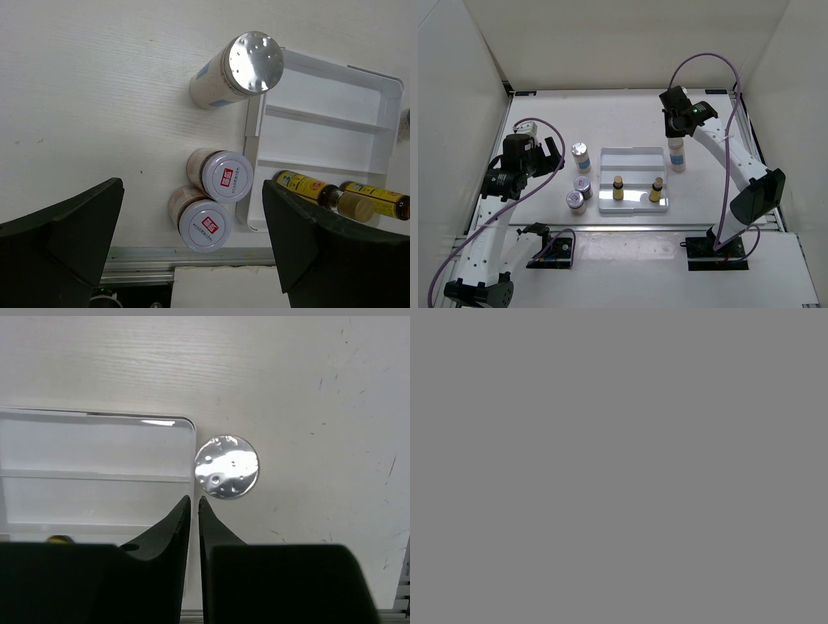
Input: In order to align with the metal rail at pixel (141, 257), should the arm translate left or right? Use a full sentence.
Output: To bring the tool in line with the metal rail at pixel (141, 257), nudge it left.
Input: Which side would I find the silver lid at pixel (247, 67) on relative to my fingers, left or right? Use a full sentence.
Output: Aligning the TCP with the silver lid at pixel (247, 67) requires a shift to the right.
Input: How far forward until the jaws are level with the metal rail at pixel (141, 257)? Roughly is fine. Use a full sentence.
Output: Projected onto the approach axis, the distance from the fingertips to the metal rail at pixel (141, 257) comes to 4 cm.
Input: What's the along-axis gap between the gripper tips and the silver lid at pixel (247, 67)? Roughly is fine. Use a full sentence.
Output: Looking down the gripper's axis, the fingertips are behind the silver lid at pixel (247, 67) by 13 cm.
